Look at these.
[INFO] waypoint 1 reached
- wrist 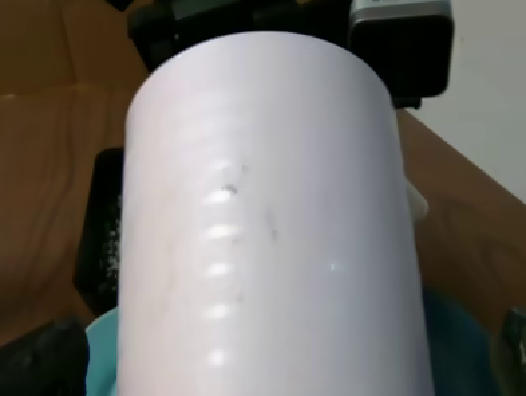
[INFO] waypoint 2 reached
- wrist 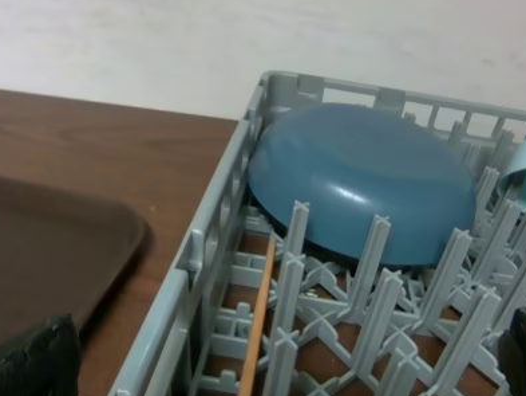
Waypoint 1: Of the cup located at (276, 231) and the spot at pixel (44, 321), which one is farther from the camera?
spot at pixel (44, 321)
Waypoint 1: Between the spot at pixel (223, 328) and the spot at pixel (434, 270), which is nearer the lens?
spot at pixel (223, 328)
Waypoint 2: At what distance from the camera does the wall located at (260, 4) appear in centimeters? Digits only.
53.0
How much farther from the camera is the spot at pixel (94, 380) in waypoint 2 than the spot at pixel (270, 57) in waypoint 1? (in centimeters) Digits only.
16.6
